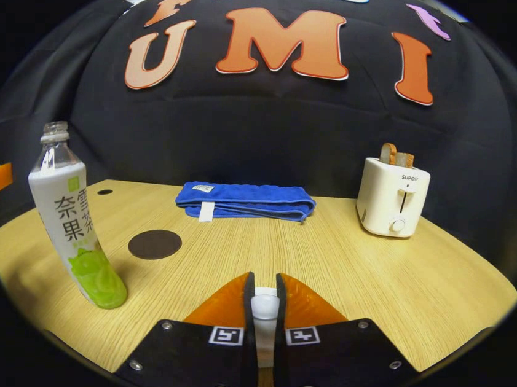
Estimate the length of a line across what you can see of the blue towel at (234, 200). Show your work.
Physical size ≈ 37.3 cm
Edges: (176, 198), (315, 204)
Apparent size = √((315 - 176)² + (204 - 198)²) = 139 px
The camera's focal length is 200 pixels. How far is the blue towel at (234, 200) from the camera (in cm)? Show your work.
Distance = focal length · physical size / apparent size = 200 · 37.3 / 139 = 53.7 cm
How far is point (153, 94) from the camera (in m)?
0.500
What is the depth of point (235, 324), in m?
0.076
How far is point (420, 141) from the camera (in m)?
0.500
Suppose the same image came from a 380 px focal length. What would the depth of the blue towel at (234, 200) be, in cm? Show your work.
Distance = focal length · physical size / apparent size = 380 · 37.3 / 139 = 102.0 cm
